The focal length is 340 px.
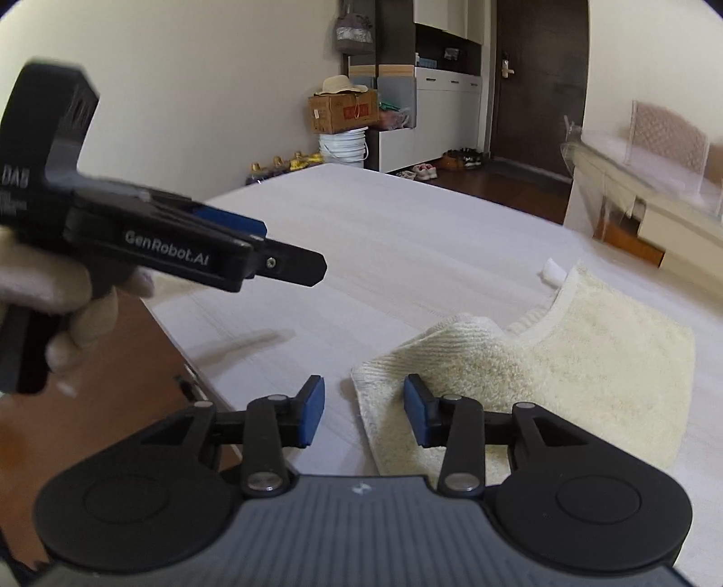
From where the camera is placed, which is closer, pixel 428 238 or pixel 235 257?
pixel 235 257

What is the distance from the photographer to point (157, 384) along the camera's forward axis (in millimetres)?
960

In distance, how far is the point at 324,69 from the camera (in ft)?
5.834

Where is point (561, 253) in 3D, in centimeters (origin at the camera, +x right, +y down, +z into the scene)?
(20.1, -5.3, 29.2)

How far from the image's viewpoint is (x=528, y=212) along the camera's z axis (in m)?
2.018

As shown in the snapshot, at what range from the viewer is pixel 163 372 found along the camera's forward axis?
100.0cm

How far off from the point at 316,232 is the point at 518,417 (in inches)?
10.86

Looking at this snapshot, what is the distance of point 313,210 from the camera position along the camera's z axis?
0.367 metres

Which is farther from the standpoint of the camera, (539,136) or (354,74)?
(539,136)

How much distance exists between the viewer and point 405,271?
0.264 meters

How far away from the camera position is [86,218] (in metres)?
0.089

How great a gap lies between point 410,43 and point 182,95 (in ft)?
5.140

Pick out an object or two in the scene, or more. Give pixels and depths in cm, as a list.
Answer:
- towel (564, 361): 17.3 cm

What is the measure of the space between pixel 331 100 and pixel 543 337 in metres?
1.928

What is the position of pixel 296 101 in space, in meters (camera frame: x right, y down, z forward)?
(-0.401, -1.263, 1.763)

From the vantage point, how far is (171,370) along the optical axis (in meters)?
0.998

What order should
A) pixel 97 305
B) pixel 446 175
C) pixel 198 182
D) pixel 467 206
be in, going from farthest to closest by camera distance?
pixel 446 175, pixel 198 182, pixel 467 206, pixel 97 305

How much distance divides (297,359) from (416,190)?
12.43 inches
